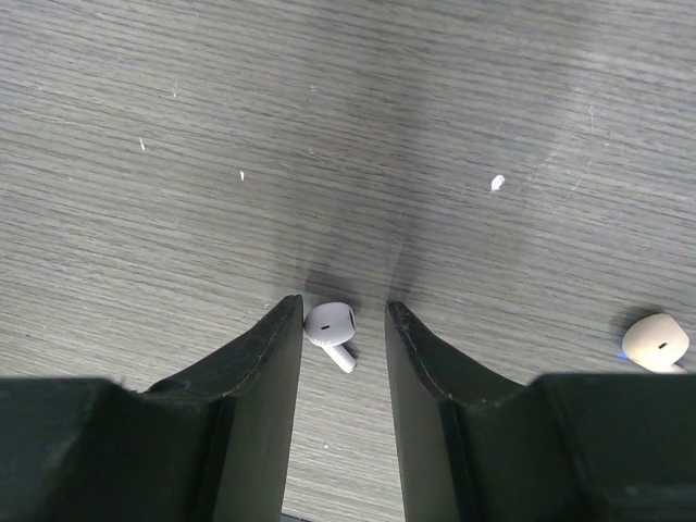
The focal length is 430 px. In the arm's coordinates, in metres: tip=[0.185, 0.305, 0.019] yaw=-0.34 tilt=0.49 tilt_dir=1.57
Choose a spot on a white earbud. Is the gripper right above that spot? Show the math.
White earbud: at (330, 323)
Going straight down, the gripper lands at: (342, 310)
Offset right in the image: about -0.004 m
Offset up in the image: about -0.004 m
Image right, in the arm's axes = (cos(yaw), sin(yaw)) = (cos(-0.34), sin(-0.34)) = (0.943, -0.333)
Image up, in the arm's axes = (-sin(yaw), cos(yaw)) = (0.333, 0.943)
Move = offset right * image right + offset up * image up = -0.004 * (0.943, -0.333) + (-0.004) * (0.333, 0.943) = (-0.005, -0.002) m
Target = tip + move = (0.185, 0.305) + (-0.005, -0.002) = (0.180, 0.303) m
Length of the move = sqrt((-0.005)^2 + (-0.002)^2) = 0.005 m
Lined up (within 0.02 m)? 0.005 < 0.02, so yes
